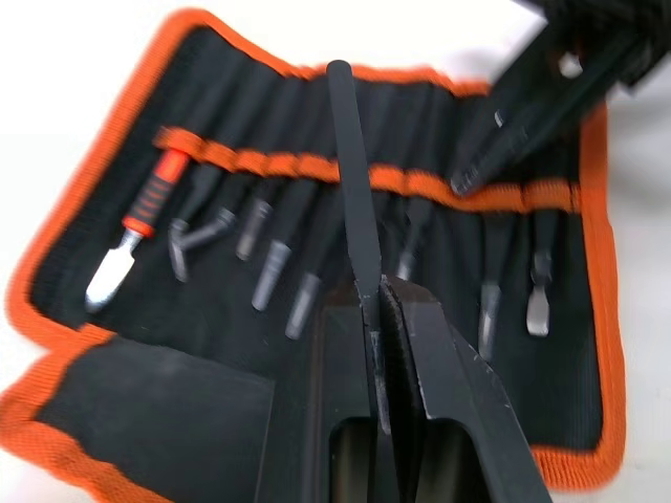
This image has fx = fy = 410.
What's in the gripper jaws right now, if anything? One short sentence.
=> It's holding a long, thin, dark flat tool.
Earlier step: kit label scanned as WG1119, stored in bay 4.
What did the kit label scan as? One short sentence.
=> The kit label scanned as WG1119.
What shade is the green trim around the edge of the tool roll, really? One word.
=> Orange
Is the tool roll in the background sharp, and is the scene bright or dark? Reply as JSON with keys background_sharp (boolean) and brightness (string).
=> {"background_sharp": false, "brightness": "bright"}
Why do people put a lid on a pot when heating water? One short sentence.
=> A lid traps heat so the water boils faster.
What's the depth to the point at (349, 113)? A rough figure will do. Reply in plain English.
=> Roughly 111 millimetres from the viewpoint.
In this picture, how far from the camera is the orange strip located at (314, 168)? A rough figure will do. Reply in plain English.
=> About 180 millimetres.
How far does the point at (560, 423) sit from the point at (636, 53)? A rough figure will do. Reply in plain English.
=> That's roughly 119 millimetres.
